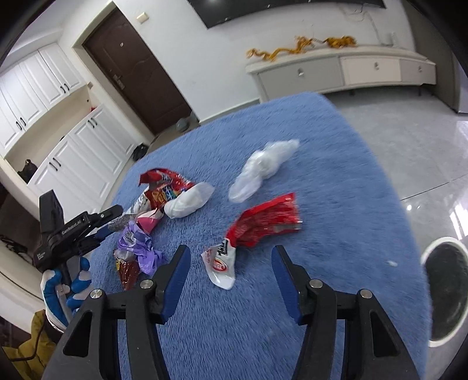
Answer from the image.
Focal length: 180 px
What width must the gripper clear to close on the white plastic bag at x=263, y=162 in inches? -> 1.3
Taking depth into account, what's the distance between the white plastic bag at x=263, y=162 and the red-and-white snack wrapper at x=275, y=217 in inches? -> 2.8
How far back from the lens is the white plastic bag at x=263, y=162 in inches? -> 7.7
